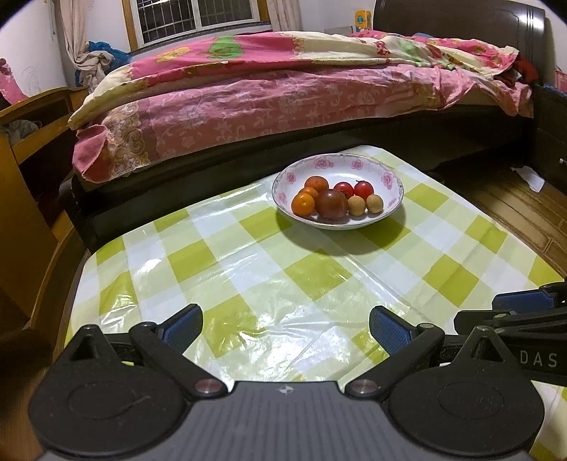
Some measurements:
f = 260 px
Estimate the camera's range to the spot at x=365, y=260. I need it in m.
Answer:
0.292 m.
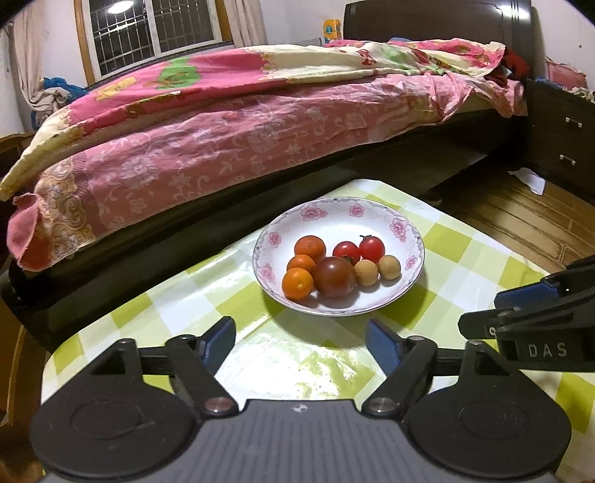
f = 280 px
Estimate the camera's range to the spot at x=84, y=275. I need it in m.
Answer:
0.269 m.
